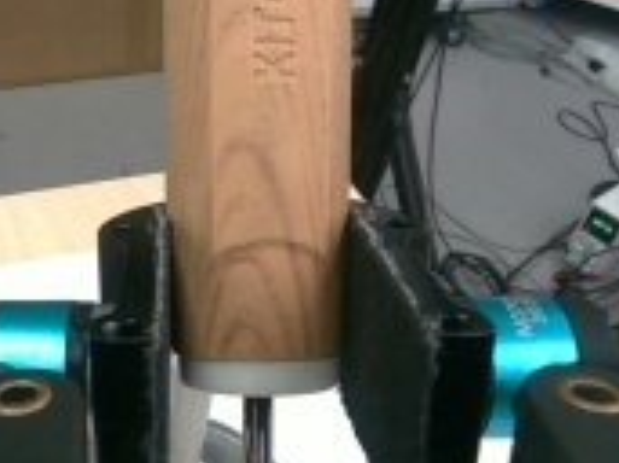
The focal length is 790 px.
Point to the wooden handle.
(258, 63)

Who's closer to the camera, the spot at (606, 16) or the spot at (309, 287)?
The spot at (309, 287).

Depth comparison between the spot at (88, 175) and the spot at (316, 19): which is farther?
The spot at (88, 175).

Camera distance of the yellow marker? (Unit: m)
Yellow marker not visible.

